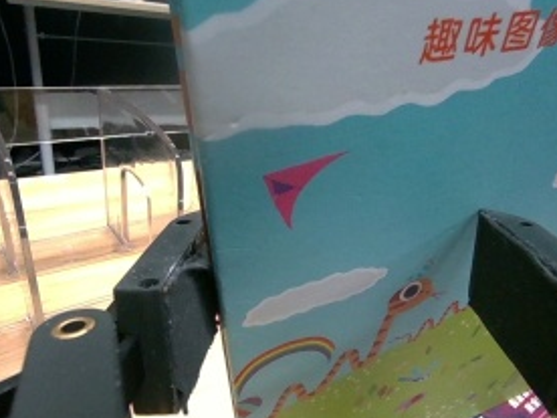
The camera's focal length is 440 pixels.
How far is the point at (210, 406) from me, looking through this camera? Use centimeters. 24.6
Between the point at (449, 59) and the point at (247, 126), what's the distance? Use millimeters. 35
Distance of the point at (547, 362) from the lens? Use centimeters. 7.1
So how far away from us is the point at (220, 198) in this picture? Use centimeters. 7.0
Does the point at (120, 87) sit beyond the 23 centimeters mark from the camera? yes
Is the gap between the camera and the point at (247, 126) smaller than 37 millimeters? no
